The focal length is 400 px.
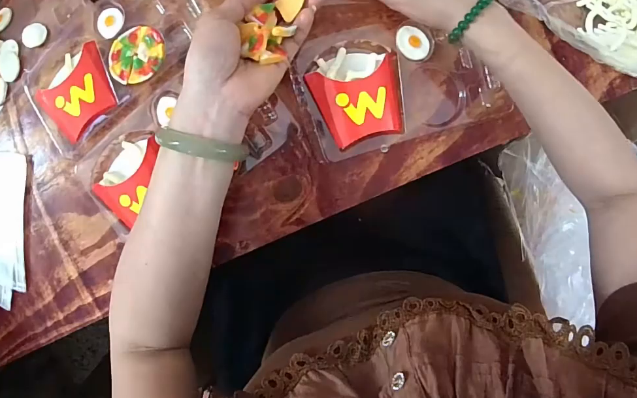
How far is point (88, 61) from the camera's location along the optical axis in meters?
0.321

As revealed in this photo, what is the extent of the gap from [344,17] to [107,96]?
23.5 centimetres

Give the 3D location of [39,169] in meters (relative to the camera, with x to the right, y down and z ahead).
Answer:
(-0.299, -0.035, 0.351)

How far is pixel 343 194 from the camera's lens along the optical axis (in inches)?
14.97

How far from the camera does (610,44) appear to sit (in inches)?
13.87

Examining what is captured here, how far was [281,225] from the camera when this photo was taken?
382 mm

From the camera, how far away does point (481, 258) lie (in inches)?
21.23

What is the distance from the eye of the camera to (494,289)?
1.708ft

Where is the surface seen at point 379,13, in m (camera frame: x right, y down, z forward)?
(0.055, -0.181, 0.357)

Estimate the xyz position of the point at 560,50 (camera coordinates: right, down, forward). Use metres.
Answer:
(0.268, -0.175, 0.371)

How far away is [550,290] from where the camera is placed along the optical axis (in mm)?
569

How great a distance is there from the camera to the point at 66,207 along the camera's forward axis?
0.353m

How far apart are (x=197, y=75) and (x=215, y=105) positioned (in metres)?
0.026

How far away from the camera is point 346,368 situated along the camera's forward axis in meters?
0.251
